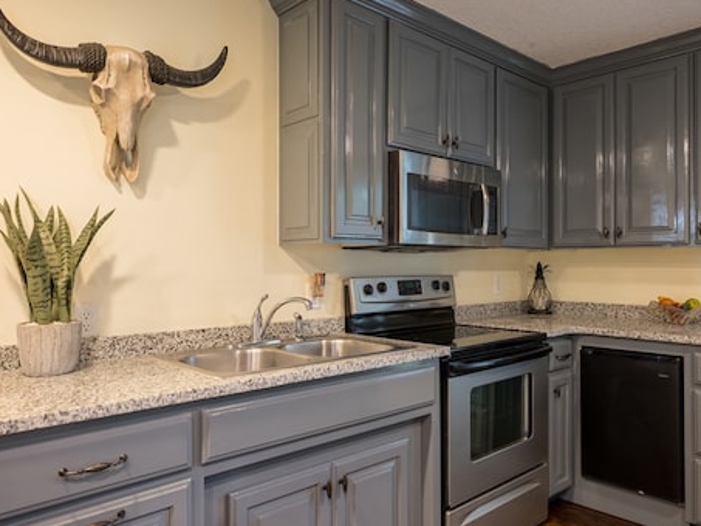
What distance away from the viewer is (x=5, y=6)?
1.72 meters

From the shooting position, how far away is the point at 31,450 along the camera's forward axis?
1.22 meters

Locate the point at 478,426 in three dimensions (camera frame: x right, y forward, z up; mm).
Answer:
(532, 2232, -674)

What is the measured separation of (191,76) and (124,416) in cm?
122

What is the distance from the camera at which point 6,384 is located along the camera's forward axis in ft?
5.00

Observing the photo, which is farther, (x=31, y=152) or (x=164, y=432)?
(x=31, y=152)

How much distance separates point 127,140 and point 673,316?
8.74 feet

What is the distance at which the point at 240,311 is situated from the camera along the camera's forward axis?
2242 millimetres

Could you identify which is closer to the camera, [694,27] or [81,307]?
[81,307]

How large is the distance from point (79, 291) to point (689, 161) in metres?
2.79

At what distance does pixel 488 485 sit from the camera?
7.35 feet

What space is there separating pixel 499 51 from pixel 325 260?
4.78 ft

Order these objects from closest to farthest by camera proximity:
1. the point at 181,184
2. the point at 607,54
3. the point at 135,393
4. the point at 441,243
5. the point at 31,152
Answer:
the point at 135,393
the point at 31,152
the point at 181,184
the point at 441,243
the point at 607,54

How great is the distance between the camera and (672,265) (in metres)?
2.99

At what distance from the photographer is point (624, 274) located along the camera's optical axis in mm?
3186

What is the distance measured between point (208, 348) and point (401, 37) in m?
1.53

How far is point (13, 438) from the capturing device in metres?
1.21

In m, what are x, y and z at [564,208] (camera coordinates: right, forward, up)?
(1.27, 3.17, 0.33)

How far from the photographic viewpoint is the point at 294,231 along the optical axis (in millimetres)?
2257

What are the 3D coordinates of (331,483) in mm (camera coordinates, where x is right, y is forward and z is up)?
(-58, 1765, -710)

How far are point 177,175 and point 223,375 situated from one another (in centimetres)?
86

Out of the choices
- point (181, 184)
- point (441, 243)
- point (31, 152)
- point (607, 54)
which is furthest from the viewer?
point (607, 54)

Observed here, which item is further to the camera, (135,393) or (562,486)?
(562,486)
